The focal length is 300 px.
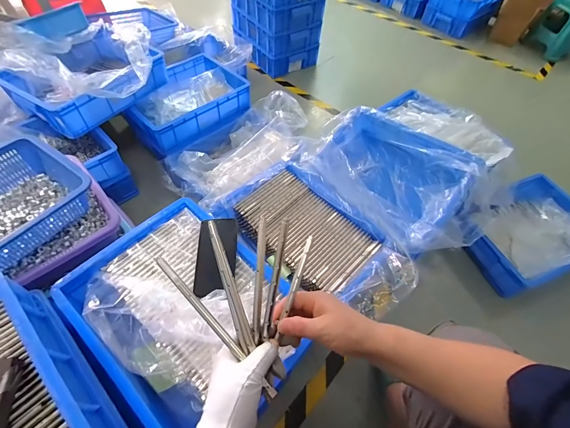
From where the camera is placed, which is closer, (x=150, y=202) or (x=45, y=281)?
(x=45, y=281)

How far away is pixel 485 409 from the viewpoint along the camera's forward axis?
11.92 inches

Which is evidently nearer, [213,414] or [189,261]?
[213,414]

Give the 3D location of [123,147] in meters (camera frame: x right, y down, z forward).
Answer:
(-0.697, -0.286, 1.277)

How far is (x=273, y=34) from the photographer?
53.98 inches

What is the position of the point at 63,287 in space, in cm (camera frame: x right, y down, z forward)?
(-40.2, 13.3, 53.7)

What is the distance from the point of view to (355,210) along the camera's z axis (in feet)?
2.535

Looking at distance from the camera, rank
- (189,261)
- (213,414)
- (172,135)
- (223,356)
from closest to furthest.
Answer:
(213,414) → (223,356) → (189,261) → (172,135)

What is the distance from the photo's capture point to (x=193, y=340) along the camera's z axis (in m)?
0.479

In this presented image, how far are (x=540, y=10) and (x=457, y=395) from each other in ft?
8.715

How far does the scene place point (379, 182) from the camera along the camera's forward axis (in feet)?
2.980

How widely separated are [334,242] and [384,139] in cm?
42.1

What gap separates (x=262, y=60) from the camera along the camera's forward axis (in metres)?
1.563

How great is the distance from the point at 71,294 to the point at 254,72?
4.465ft

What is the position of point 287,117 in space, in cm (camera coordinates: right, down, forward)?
(0.9, -31.8, 97.8)

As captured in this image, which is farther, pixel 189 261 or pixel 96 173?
pixel 96 173

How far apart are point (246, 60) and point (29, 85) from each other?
866 millimetres

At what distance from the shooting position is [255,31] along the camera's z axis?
1470mm

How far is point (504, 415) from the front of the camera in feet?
0.968

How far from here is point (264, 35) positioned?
1430 millimetres

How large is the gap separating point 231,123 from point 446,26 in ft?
5.678

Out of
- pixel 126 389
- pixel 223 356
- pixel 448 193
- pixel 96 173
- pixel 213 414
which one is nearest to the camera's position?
pixel 213 414

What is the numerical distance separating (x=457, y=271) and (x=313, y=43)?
1.264 metres
